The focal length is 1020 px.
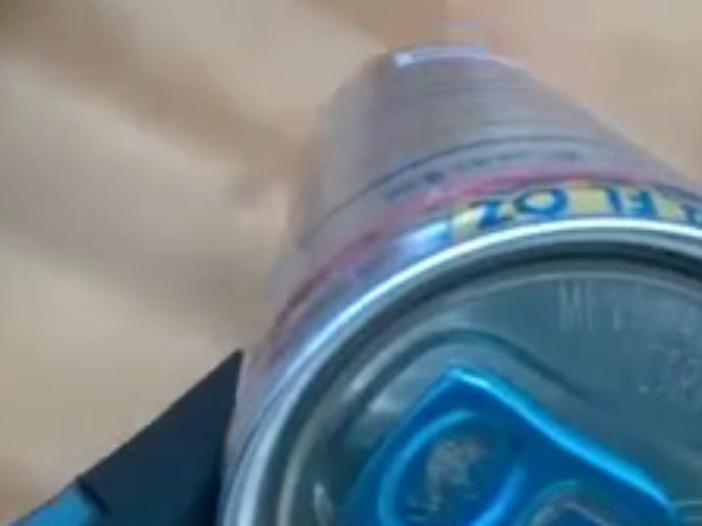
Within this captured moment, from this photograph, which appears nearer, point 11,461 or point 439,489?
point 439,489

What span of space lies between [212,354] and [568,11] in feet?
0.414

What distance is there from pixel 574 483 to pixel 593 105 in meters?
0.192

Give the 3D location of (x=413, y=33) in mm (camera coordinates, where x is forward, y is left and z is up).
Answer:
(244, -16, 55)

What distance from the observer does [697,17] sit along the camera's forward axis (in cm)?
24.2

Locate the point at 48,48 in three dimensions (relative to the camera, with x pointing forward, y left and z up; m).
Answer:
(0.246, 0.070, 0.050)

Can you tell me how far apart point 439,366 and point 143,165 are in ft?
0.631

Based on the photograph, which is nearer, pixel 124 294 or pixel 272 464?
pixel 272 464

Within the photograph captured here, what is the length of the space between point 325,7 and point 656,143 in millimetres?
90

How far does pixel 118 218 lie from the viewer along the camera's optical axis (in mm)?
260

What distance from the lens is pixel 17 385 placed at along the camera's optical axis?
0.276m

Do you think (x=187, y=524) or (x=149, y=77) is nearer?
(x=187, y=524)

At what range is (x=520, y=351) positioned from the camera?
74 mm

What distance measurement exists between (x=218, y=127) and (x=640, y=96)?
0.105m

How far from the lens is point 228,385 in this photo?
0.094m

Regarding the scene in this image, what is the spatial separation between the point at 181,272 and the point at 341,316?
198 millimetres

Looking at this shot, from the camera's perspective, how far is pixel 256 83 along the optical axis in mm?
249

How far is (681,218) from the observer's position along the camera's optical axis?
6.9cm

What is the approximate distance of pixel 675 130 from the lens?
0.830 feet

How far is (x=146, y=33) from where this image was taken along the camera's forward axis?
0.244 metres

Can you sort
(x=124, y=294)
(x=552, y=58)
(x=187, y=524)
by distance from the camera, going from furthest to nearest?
1. (x=124, y=294)
2. (x=552, y=58)
3. (x=187, y=524)

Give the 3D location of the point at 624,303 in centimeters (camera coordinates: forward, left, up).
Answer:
(7.3, -2.0, -0.3)

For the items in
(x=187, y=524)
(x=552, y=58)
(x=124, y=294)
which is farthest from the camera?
(x=124, y=294)
